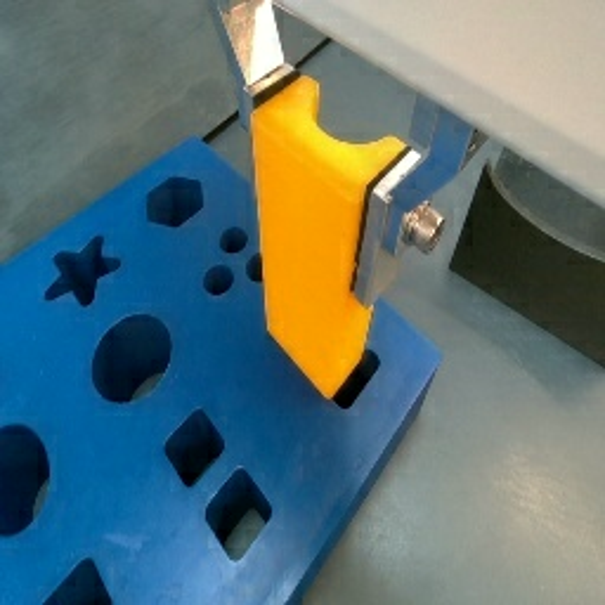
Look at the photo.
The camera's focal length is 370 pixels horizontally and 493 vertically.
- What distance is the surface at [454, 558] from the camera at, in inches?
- 7.8in
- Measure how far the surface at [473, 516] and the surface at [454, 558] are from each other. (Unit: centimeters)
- 2.2cm
